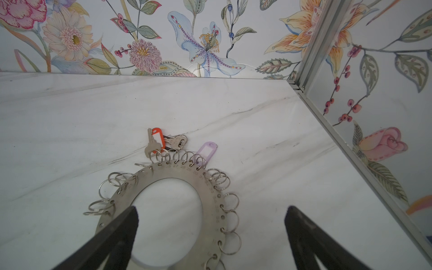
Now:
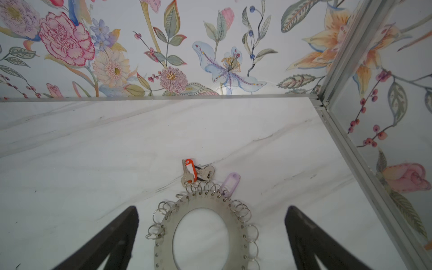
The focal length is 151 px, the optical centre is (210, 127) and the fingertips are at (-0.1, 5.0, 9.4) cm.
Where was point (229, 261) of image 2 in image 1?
[201, 236]
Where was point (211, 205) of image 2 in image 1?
[181, 174]
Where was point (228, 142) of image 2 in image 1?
[205, 114]
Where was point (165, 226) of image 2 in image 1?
[116, 202]
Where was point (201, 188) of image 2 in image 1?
[169, 157]
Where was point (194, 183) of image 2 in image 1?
[160, 153]
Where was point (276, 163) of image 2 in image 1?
[257, 133]
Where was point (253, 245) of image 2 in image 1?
[233, 215]
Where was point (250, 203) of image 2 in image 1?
[229, 171]
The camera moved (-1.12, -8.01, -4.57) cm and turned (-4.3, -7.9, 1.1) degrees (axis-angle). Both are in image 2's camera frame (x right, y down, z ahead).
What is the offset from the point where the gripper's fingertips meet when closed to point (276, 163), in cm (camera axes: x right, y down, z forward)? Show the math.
Same point in image 1: (257, 133)
Lens distortion: small
Corrected for the turn = (257, 133) rotated by (4.3, 7.9, -1.1) degrees = (281, 121)
Shift in y = 121 - 163 = -42 px
Pixels from centre = 121 - 127 = -6 px
Depth = (focal length * move down - pixels from centre * move ahead) / shift = (151 * (-8.01) - (-6) * (-4.57)) / (-42) = (-1209.51 - 27.42) / (-42) = -1236.93 / (-42) = 29.5 cm
Right of the camera ~ 12.9 cm
Down from the camera ~ 6.5 cm
From the fingertips = (right, down, depth) - fingertips = (12.9, 6.5, 29.5) - (-0.1, 5.0, 9.4) = (13.0, 1.5, 20.1) cm
Between the fingers? no
